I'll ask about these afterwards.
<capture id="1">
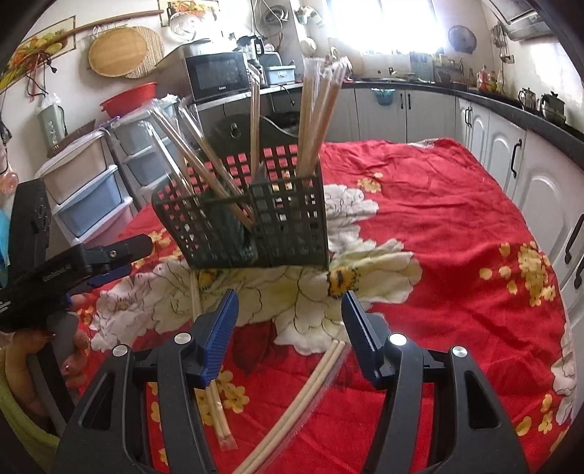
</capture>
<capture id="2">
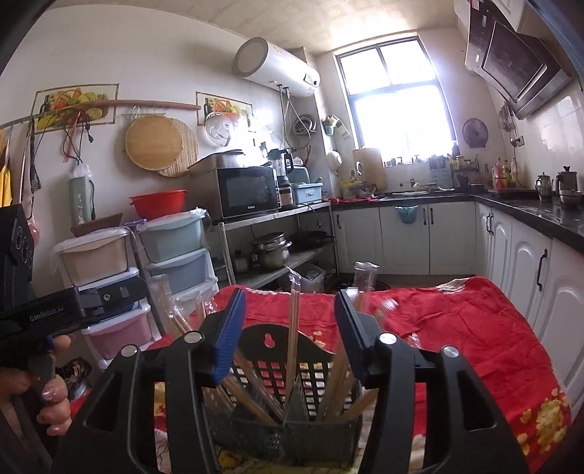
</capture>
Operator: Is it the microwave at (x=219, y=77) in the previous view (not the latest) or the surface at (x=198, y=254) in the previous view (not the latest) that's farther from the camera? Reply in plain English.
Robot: The microwave at (x=219, y=77) in the previous view (not the latest), by depth.
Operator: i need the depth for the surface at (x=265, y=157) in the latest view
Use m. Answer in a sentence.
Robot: The camera is 1.821m from the surface at (x=265, y=157) in the latest view.
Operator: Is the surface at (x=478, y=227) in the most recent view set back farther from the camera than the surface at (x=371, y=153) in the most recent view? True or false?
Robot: false
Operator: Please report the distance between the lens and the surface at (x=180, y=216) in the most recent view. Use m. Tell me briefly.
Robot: Maybe 0.869m.
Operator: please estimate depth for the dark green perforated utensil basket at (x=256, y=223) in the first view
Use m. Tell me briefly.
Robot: Close to 0.210m.
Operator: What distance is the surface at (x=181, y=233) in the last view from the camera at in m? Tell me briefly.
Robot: Estimated at 0.883m.
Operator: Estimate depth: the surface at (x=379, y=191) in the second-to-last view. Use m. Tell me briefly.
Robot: Estimated at 0.326m.
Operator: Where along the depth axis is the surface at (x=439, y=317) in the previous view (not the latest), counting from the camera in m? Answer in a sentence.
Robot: It's roughly 0.157m from the lens.
